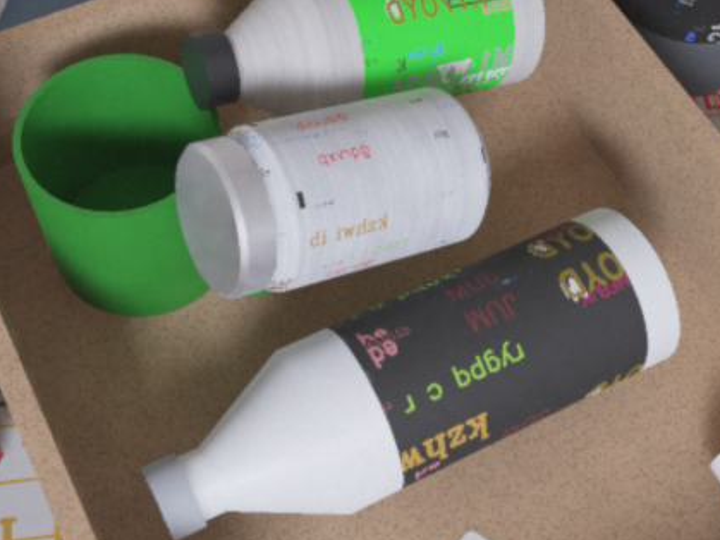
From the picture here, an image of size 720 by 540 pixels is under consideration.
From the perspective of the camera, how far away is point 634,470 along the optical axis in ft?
1.61

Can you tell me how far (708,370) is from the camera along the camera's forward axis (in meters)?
0.52

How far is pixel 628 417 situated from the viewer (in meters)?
0.50

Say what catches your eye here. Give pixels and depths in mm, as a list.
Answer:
- jar (330,191): 418 mm
- bottle (375,31): 470 mm

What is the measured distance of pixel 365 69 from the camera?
1.548ft

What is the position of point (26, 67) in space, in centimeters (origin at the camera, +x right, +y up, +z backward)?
(-14.4, 8.7, -52.1)

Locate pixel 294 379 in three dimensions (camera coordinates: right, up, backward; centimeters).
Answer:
(-2.4, -4.0, -43.6)

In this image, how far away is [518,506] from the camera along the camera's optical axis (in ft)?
1.58

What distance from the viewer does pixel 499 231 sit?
21.66 inches

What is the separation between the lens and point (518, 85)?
59.5 centimetres

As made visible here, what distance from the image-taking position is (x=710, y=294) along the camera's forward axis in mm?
528
